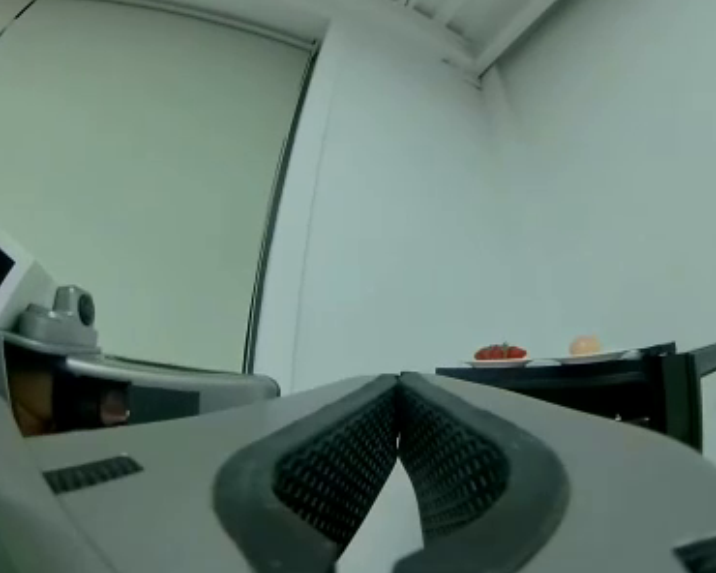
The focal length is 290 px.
**Now find how far the spot at x=537, y=0 is from the spot at x=208, y=53. Measure in millimetres. No need to be exact.**
Roughly 1722 mm in a straight line.

**Give a pixel on any plates, and its distance along the optical axis in millimetres.**
x=506, y=362, 446 mm

**How far away from the viewer does the spot at x=237, y=120 sit in millimetres? No need to be exact.**
Roughly 1118 mm.

